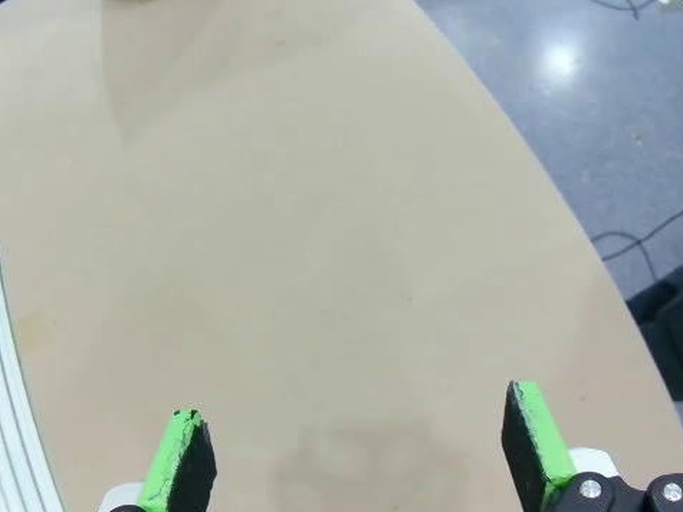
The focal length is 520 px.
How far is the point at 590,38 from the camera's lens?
1.497 metres

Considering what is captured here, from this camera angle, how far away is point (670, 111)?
139.4 centimetres

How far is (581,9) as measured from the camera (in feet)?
5.093

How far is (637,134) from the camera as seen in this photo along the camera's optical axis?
135.6 cm

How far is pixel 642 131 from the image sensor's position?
136.1 cm

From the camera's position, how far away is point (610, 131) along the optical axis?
4.458ft

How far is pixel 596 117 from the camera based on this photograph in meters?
1.377

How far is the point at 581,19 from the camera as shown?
1532mm

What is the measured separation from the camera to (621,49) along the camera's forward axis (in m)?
1.484

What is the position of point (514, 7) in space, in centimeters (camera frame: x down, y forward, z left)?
(-81.2, 154.0, -58.0)
